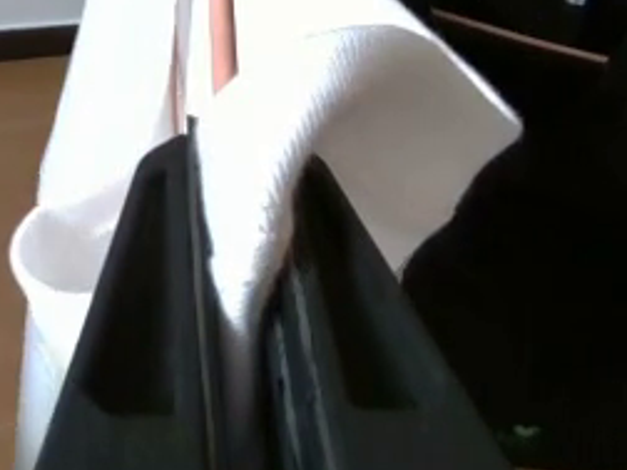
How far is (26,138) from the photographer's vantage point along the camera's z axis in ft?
5.698

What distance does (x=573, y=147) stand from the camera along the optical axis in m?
0.636

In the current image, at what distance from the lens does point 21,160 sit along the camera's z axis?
1.679 meters

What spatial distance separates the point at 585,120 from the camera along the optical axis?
62.1 centimetres

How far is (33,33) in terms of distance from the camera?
1907mm
